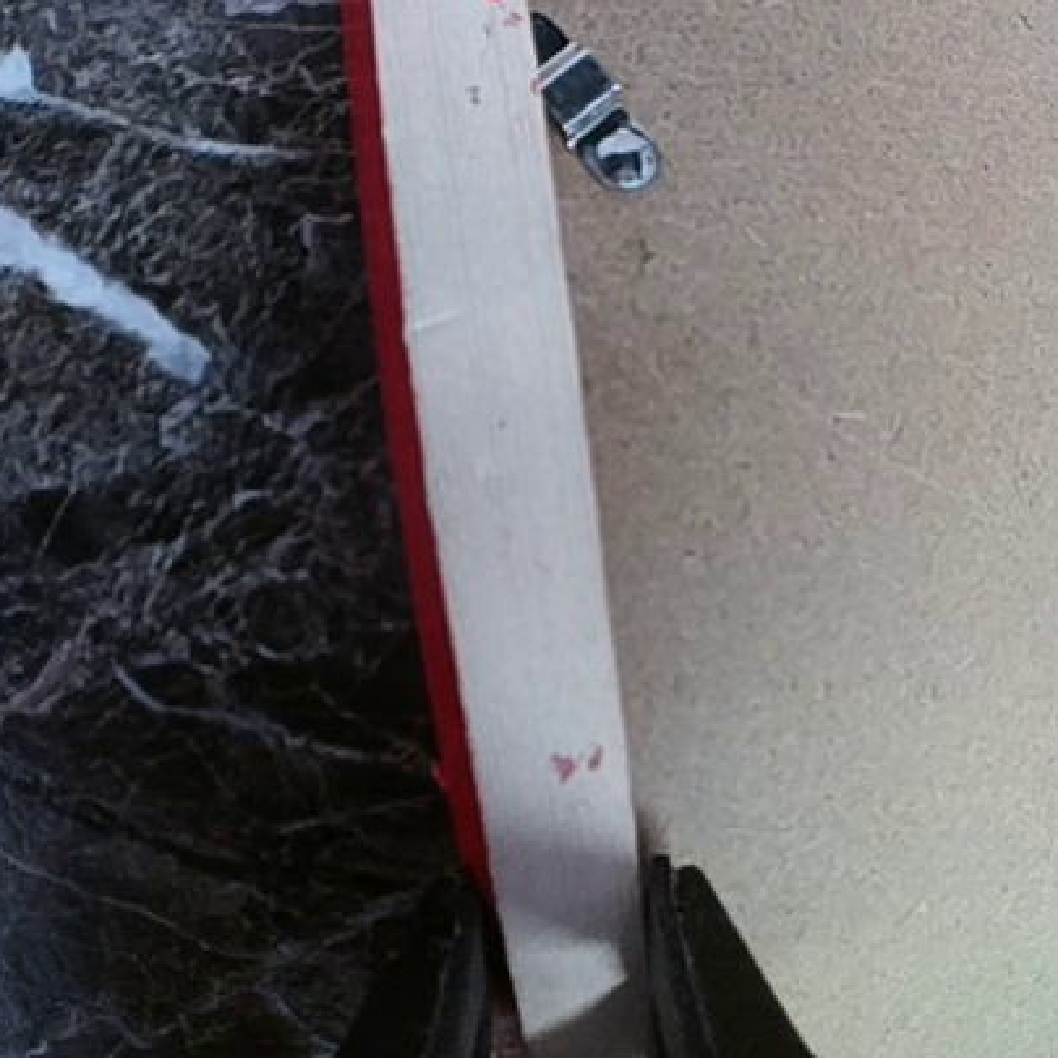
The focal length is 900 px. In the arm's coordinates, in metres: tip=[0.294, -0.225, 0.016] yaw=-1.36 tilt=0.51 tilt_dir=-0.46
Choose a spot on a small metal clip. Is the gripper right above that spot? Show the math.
Small metal clip: pixel (612, 144)
Going straight down, the gripper lands at: (568, 909)
Offset right in the picture: about 0.006 m
Offset up in the picture: about 0.085 m
Picture right, in the arm's axes = (cos(yaw), sin(yaw)) = (cos(-1.36), sin(-1.36)) = (0.209, -0.978)
Picture up, in the arm's axes = (-sin(yaw), cos(yaw)) = (0.978, 0.209)
Move = offset right * picture right + offset up * picture up = 0.006 * (0.209, -0.978) + 0.085 * (0.978, 0.209) = (0.084, 0.012) m
Goal = tip + move = (0.294, -0.225) + (0.084, 0.012) = (0.378, -0.213) m
Length of the move = sqrt(0.084^2 + 0.012^2) = 0.085 m
Lined up (within 0.02 m)? 0.085 >= 0.02, so no
